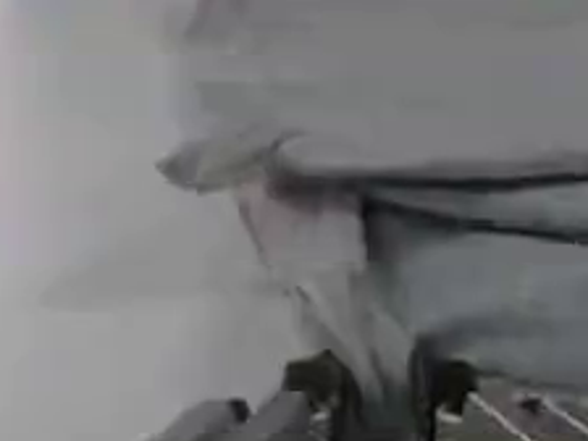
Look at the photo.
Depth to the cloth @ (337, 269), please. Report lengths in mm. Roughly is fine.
Approximately 255 millimetres.
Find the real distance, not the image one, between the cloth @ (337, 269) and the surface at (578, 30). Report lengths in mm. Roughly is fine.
It comes to 256 millimetres.
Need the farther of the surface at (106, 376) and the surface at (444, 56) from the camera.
I'd go with the surface at (444, 56).
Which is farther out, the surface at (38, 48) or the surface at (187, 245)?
That's the surface at (38, 48).
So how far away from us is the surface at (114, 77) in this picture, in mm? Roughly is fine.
Looks like 386 millimetres.
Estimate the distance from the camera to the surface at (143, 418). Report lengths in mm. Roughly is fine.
Roughly 221 millimetres.
